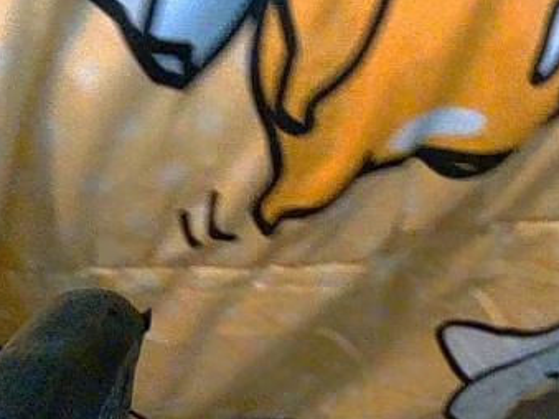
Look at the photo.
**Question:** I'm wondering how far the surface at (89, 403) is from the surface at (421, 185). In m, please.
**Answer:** 0.201 meters

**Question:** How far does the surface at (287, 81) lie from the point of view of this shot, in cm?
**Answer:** 24.3 centimeters

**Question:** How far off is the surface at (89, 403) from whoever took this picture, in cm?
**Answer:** 7.6 centimeters

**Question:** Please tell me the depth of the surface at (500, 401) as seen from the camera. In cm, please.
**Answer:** 35.6 centimeters

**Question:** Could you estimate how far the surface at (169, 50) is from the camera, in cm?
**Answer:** 23.9 centimeters

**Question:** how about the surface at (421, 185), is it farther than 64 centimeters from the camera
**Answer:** no

